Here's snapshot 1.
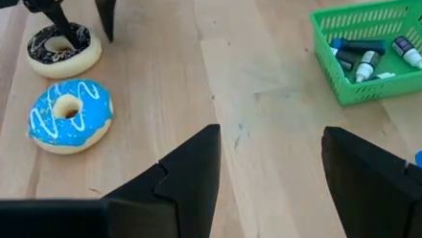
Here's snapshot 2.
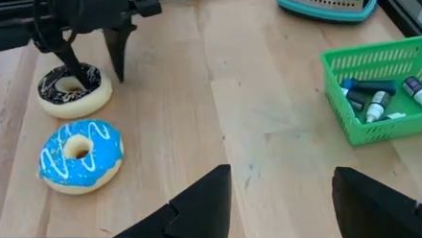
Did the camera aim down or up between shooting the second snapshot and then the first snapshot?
down
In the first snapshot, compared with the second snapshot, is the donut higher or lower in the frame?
higher
